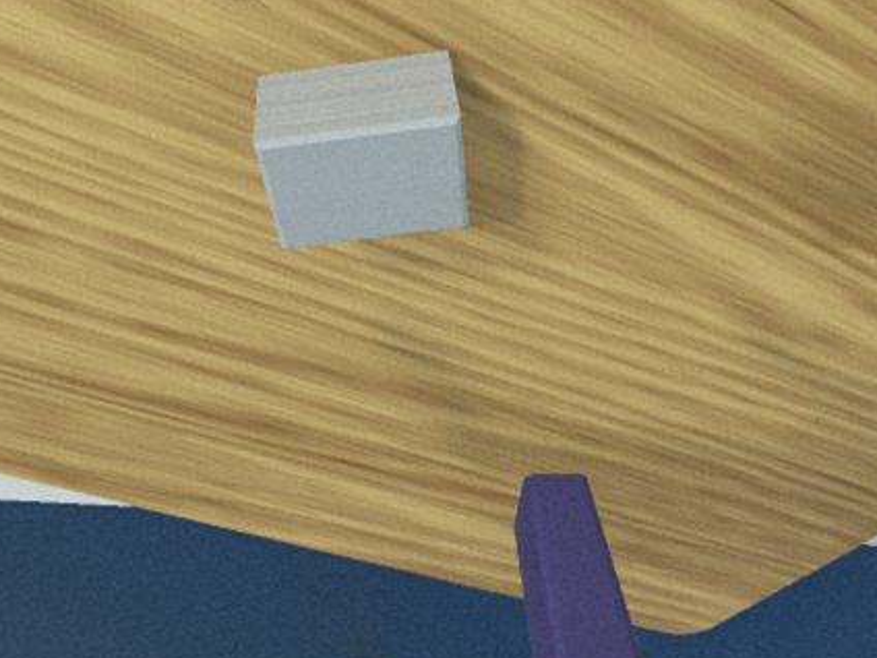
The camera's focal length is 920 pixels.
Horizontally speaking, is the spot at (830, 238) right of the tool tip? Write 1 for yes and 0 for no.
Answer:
1
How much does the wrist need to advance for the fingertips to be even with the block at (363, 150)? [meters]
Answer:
About 0.103 m.
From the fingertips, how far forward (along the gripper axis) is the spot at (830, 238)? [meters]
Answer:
About 0.141 m.
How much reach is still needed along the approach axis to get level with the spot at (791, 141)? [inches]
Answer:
About 5.4 in.
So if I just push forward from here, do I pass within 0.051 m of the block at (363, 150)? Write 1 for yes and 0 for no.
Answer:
1
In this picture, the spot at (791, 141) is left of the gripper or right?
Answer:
Right.
